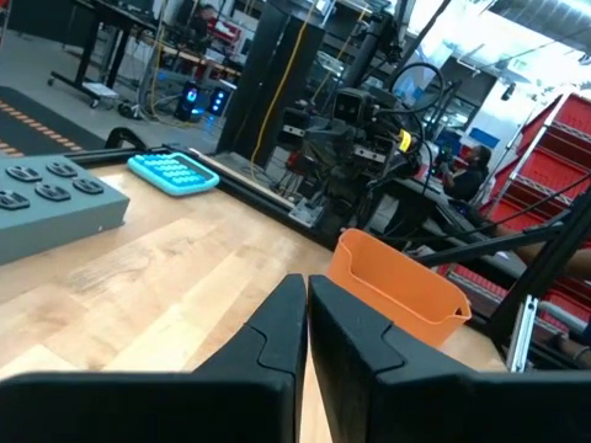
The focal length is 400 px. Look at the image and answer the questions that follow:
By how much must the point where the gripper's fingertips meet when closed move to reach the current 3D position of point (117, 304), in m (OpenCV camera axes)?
(-0.166, 0.056, 0.244)

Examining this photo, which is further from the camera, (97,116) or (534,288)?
(97,116)

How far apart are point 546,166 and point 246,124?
3.238 m

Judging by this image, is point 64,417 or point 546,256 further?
point 546,256

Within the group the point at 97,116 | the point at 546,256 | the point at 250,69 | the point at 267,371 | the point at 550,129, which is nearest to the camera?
the point at 267,371

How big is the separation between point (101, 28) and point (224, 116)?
1829 millimetres

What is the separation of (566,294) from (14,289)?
2.813m

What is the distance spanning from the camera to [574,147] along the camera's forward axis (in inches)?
87.88

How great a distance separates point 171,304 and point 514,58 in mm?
5441

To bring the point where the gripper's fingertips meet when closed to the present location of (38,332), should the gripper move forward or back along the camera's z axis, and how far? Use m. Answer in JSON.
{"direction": "forward", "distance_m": 0.175}

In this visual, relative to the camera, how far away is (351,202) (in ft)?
2.471

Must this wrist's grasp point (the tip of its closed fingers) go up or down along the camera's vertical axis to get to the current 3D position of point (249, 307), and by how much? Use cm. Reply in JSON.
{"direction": "down", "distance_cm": 7.8}

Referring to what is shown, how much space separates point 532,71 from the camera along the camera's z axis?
4.741 m

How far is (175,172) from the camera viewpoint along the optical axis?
0.680m

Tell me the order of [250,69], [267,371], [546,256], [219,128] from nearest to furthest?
[267,371], [546,256], [250,69], [219,128]

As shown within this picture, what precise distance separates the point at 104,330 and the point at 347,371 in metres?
0.306

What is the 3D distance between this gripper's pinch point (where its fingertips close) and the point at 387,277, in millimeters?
572

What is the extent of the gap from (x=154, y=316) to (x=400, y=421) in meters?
0.351

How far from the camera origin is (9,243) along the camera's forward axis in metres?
0.315

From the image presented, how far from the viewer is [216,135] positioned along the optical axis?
5.207 m

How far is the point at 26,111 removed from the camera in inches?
127.00

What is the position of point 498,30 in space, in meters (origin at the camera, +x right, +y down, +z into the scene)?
(2.301, -2.188, 4.702)

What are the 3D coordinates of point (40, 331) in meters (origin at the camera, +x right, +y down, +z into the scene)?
(-0.193, 0.083, 0.286)

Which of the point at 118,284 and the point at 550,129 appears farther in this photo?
the point at 550,129

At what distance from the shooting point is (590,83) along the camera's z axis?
4545 mm

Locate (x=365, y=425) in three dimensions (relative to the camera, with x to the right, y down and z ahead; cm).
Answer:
(1.1, 3.2, 6.4)

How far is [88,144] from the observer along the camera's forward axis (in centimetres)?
319.7
